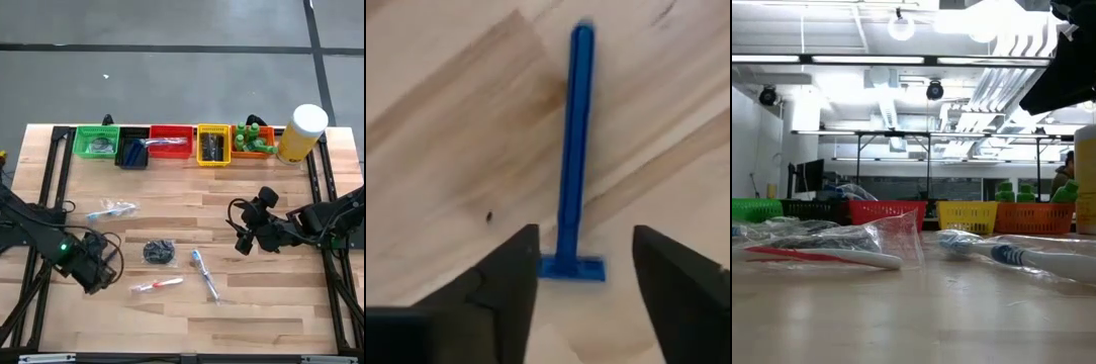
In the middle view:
For a straight-on approach to the blue razor near <575, 141>, shift the end effector 0 inches to the left and 1 inch up.
The distance from the camera to the blue razor near <575, 141> is 5 inches.
